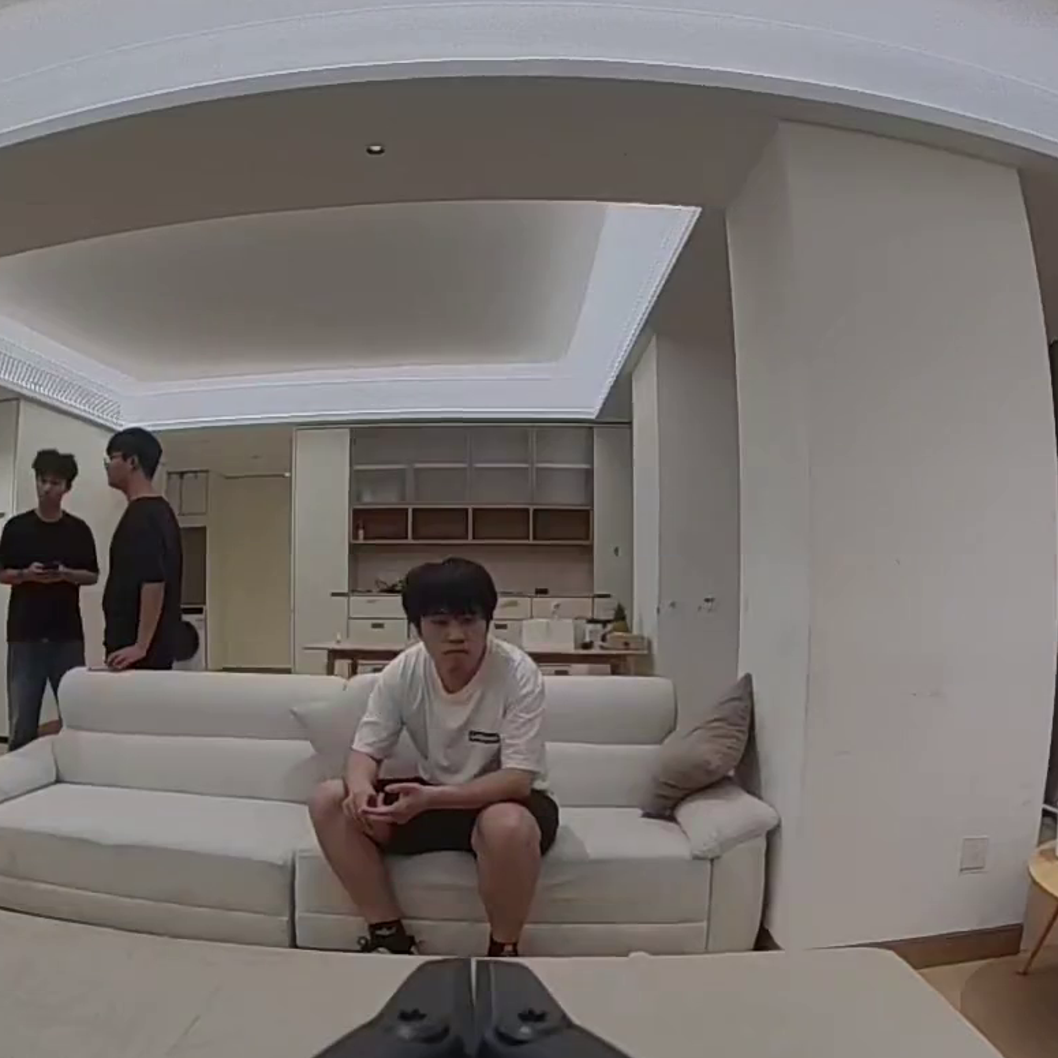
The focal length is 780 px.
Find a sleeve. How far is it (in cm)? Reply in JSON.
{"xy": [522, 725], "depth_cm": 189.1}
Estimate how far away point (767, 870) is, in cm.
201.8
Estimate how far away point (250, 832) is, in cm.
229.2
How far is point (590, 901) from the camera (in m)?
2.03
